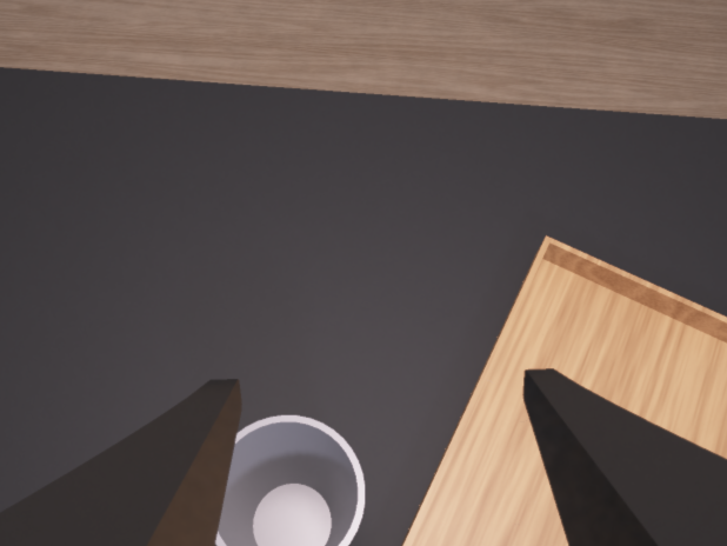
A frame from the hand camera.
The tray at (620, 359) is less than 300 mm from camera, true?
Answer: Nope
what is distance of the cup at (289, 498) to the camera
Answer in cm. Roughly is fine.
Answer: Around 37 cm
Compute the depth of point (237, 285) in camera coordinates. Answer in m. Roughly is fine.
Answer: Around 0.44 m
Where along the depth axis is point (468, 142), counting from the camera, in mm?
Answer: Around 511 mm
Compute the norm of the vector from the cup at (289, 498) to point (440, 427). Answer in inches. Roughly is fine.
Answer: Around 4 in
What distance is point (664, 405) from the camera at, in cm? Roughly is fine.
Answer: Around 41 cm
